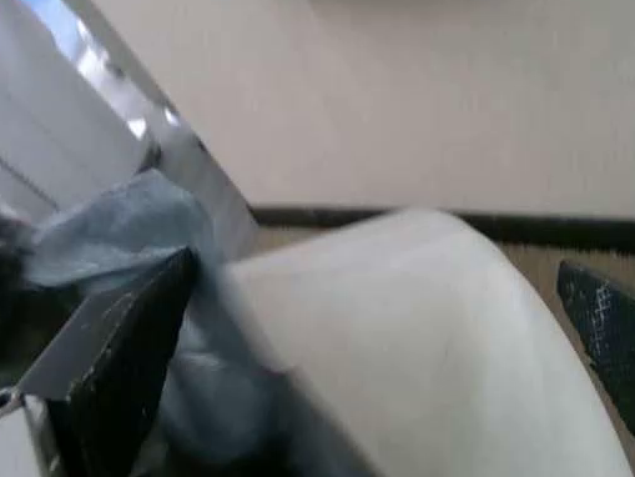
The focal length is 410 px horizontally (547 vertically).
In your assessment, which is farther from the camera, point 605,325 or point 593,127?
point 593,127

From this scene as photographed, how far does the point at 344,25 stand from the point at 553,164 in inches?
11.47

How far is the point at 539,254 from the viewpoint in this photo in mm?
598

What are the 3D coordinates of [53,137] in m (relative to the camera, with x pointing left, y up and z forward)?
(0.746, 0.212, 1.148)

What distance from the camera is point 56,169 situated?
1.17m

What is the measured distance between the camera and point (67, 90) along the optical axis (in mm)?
1176

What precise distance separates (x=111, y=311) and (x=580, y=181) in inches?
22.18

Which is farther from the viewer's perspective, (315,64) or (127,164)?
(127,164)

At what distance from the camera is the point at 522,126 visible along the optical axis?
484 millimetres

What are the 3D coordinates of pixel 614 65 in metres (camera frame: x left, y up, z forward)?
(-0.290, 0.126, 0.386)

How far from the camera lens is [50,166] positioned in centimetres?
115.3

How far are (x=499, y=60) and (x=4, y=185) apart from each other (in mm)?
1248

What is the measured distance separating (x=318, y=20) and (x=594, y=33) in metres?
0.29

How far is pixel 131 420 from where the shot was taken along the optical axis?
0.09m

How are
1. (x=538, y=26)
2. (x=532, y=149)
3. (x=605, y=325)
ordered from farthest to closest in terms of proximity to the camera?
1. (x=532, y=149)
2. (x=538, y=26)
3. (x=605, y=325)

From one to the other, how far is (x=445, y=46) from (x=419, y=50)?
3.1 centimetres

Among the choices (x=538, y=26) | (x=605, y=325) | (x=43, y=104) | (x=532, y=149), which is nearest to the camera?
(x=605, y=325)

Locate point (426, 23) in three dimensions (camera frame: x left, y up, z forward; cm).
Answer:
(-11.9, 17.7, 44.4)

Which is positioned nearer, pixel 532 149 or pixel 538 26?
pixel 538 26

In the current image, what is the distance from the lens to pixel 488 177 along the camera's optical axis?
56.6 cm

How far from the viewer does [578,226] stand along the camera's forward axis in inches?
21.63

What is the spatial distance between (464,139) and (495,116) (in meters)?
0.05

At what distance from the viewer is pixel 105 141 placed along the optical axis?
4.119 feet
